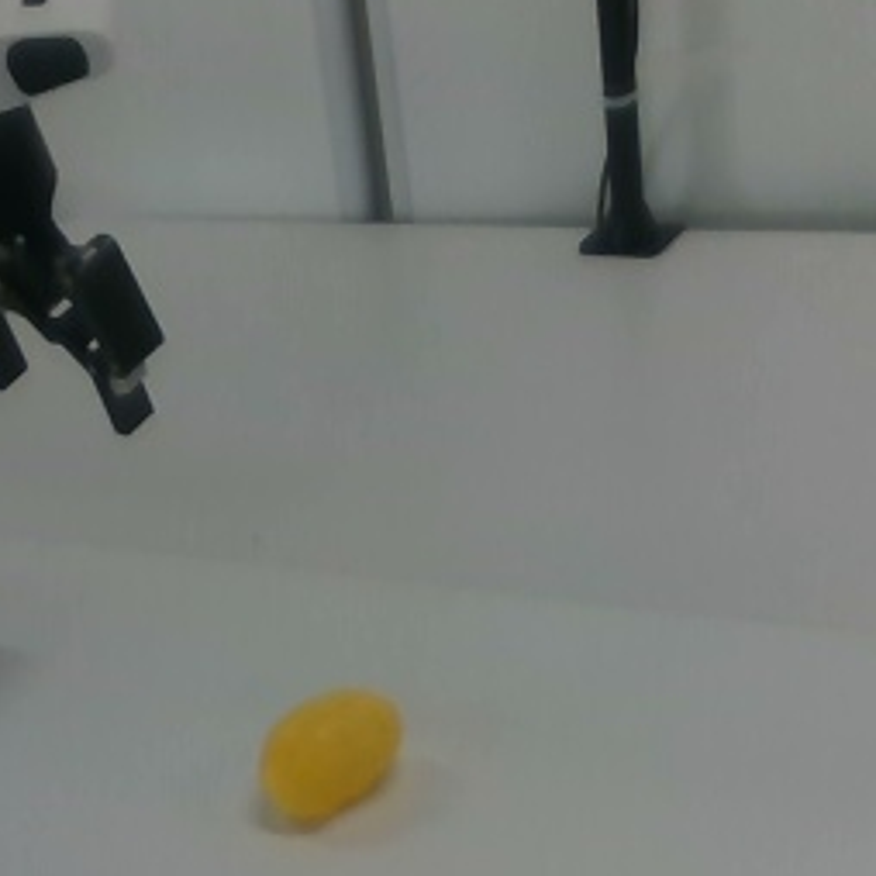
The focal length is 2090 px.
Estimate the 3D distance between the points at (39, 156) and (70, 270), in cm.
5.4
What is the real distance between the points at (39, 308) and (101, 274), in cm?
4.3
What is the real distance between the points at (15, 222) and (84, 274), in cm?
3.9
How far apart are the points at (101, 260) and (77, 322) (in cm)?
4.4
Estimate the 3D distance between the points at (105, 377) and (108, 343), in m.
0.036
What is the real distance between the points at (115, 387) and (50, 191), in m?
0.095
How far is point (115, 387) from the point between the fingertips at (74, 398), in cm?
5.9
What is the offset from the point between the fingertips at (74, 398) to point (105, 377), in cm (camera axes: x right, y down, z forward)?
1.8, -0.2, -5.8
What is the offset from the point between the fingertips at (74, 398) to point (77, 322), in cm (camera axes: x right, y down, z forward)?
0.6, -2.5, -7.1
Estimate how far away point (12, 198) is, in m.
0.906
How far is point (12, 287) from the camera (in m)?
0.941
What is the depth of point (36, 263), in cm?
92.5
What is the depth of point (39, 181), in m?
0.915
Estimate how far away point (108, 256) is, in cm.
91.3
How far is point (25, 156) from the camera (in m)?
0.905
